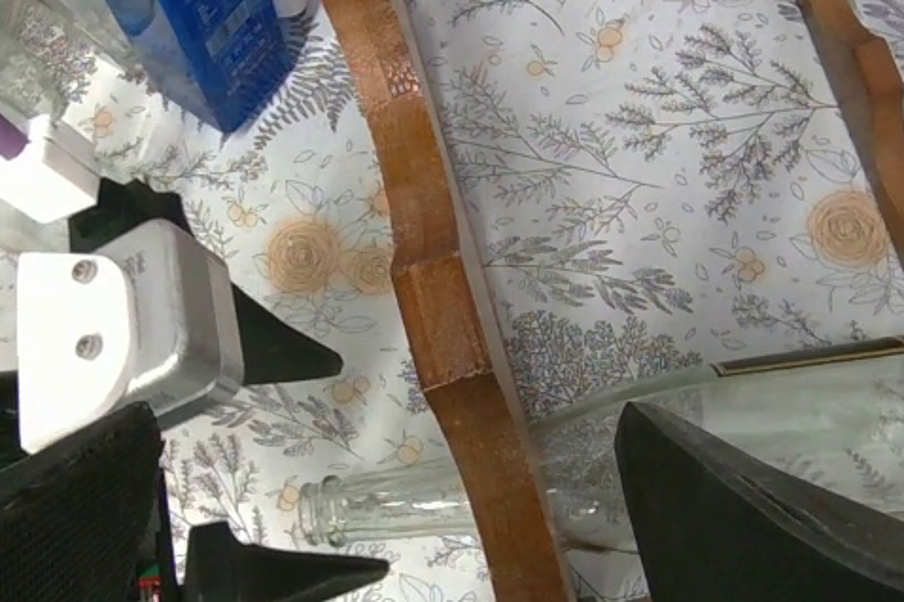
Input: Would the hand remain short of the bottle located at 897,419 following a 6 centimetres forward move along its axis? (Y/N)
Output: Y
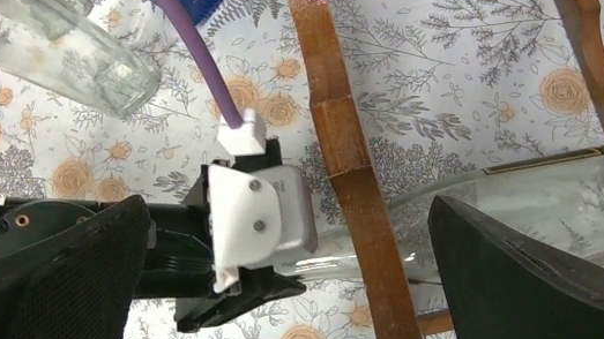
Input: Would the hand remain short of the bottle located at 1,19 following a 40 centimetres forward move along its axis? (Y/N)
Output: N
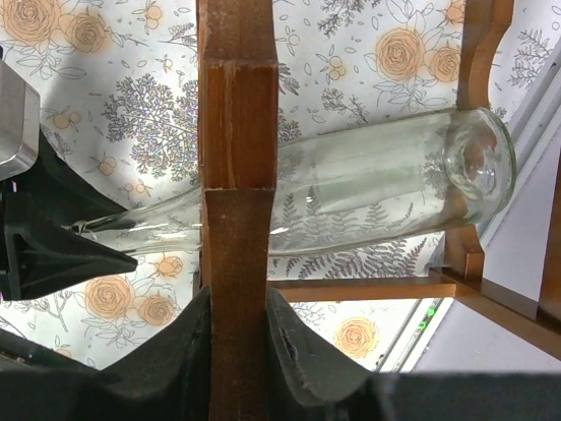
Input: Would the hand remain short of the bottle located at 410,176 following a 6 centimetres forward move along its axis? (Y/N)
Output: Y
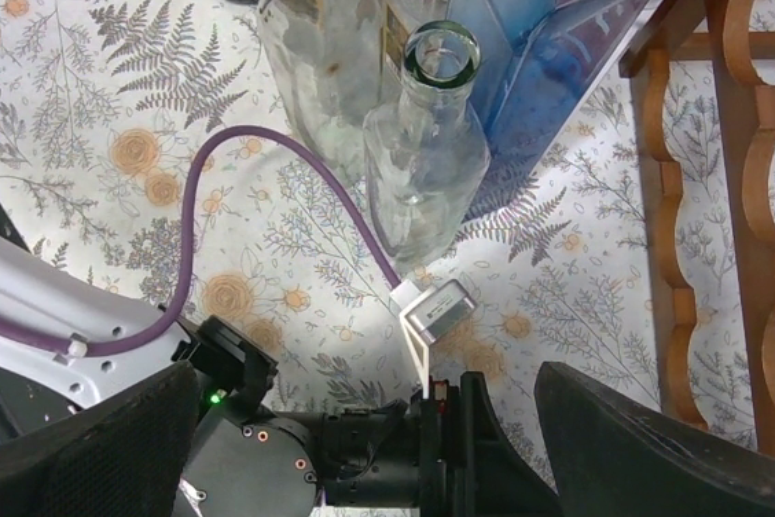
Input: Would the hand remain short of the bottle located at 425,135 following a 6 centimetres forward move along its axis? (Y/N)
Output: Y
